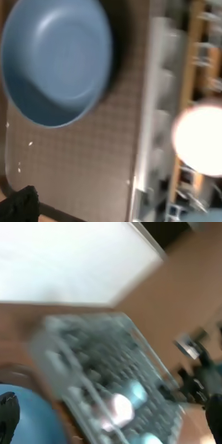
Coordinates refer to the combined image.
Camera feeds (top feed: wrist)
* **the serving tray at pixel (77, 171) left-right relation to gripper:** left
* **the serving tray at pixel (77, 171) forward offset from fingertips along the approach axis (metres):** 0.230
